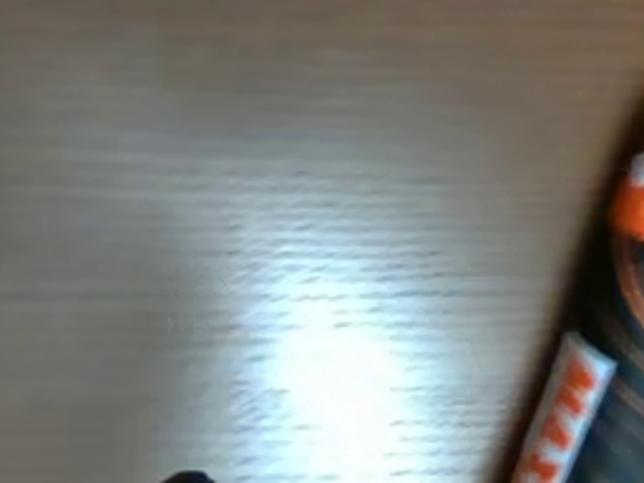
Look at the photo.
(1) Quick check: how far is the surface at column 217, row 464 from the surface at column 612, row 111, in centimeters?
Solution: 14.6
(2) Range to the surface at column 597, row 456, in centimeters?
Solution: 21.1
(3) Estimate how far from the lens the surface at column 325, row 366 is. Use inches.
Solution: 9.0
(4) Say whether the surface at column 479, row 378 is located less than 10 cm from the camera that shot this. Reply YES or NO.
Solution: NO
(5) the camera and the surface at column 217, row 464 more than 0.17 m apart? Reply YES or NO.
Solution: YES
